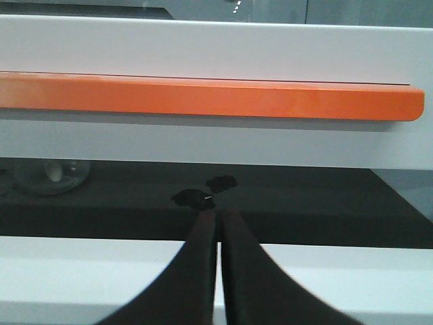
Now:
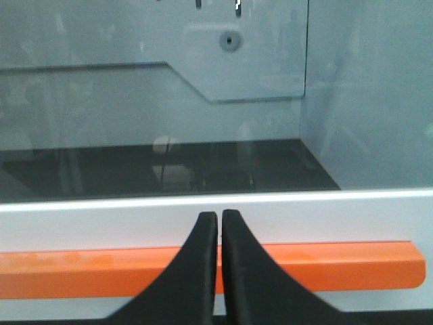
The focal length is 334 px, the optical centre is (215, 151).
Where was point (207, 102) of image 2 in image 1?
hidden
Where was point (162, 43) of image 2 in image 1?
out of view
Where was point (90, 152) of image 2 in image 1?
hidden
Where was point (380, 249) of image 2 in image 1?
[379, 85]
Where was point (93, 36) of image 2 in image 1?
out of view
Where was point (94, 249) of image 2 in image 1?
[83, 73]
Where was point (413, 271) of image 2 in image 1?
[412, 102]
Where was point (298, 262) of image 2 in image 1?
[295, 87]
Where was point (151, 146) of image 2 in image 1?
hidden
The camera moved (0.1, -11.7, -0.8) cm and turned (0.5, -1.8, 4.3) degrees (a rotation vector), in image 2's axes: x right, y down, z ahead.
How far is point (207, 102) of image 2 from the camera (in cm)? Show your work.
Same point in image 1: hidden, so can't triangulate
Depth ≈ 95.1 cm
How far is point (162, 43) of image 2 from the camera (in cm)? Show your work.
Same point in image 1: out of view, so can't triangulate
Depth ≈ 87.8 cm
